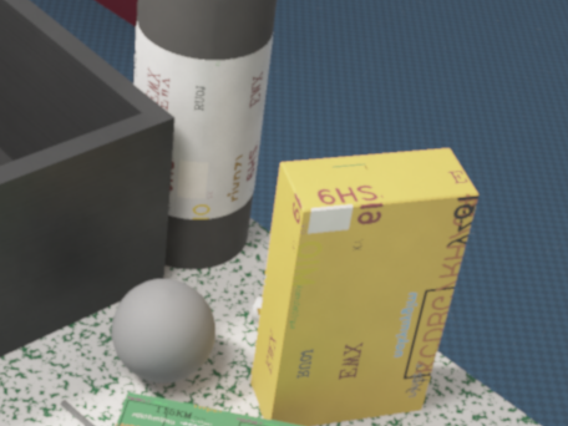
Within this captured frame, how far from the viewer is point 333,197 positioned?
0.605m

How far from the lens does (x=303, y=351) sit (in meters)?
0.657

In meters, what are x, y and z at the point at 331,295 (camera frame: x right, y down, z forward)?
(0.024, 0.041, 0.636)

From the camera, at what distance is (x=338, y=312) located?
0.645m

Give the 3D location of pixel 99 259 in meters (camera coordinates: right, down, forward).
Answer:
(-0.104, 0.026, 0.723)

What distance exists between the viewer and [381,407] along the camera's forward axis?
70.4cm

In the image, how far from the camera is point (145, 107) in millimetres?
705

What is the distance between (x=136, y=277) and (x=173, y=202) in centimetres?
4.9

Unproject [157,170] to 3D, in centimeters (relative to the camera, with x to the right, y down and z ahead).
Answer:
(-7.0, -2.4, 71.5)

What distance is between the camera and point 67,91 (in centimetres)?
75.7

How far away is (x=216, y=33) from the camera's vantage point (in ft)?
2.243

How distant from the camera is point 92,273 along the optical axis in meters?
0.726

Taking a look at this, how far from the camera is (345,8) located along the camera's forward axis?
2676 mm
